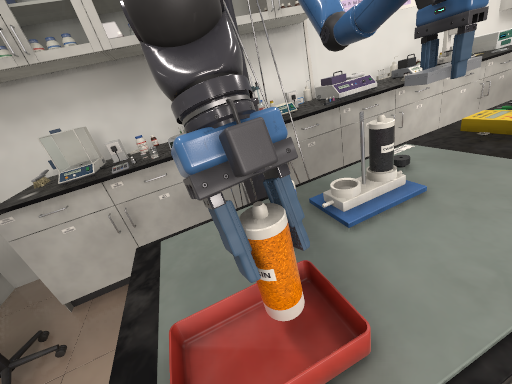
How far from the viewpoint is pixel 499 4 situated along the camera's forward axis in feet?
9.898

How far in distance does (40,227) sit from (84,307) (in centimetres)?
68.3

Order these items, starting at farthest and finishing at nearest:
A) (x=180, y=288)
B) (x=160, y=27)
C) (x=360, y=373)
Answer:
(x=180, y=288), (x=360, y=373), (x=160, y=27)

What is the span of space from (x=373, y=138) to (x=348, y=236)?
0.204 m

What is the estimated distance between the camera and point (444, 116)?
7.543 ft

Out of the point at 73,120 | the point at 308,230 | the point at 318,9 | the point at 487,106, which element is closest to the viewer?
the point at 308,230

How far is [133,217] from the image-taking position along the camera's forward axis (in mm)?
1533

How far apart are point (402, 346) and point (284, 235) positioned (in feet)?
0.598

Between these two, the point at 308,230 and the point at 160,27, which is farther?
the point at 308,230

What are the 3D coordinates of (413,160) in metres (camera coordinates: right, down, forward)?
(0.422, -0.084, 0.605)

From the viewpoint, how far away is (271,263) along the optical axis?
20.1 cm

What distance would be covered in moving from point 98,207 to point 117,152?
502 millimetres

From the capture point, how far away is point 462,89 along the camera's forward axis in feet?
7.429

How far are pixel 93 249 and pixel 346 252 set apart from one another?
1704 millimetres

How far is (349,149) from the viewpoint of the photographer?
200.2cm

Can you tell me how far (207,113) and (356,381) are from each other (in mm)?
281

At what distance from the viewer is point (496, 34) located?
2527 mm

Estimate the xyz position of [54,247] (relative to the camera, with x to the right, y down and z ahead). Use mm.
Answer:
(-1269, 350, 1421)

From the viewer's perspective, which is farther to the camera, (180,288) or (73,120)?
(73,120)

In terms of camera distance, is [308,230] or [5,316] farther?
[5,316]

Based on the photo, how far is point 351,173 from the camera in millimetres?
622

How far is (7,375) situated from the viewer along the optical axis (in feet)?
3.844

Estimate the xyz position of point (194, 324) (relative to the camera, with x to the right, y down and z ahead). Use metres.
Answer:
(-0.078, 0.169, 0.287)
